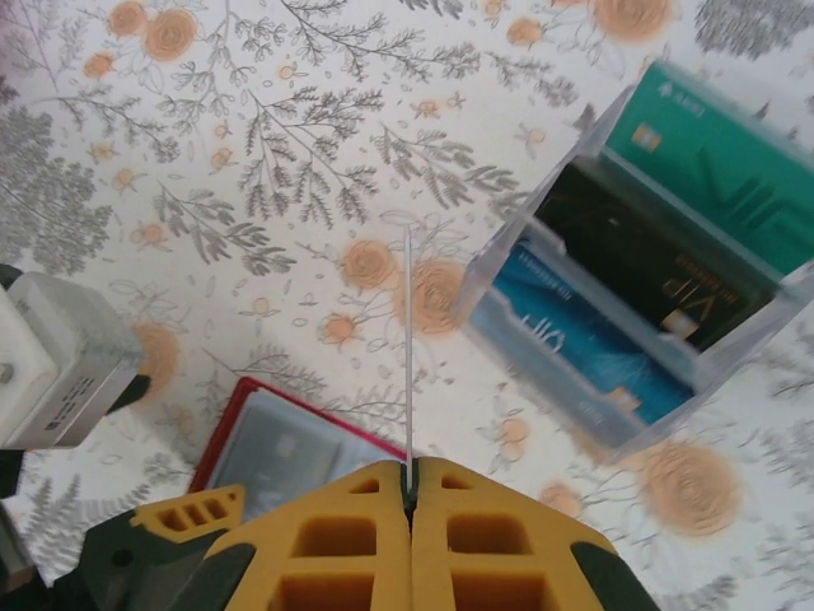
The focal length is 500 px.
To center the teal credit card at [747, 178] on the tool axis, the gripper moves 0.124m right and 0.033m up.
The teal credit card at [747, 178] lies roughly 0.172m from the fingertips.
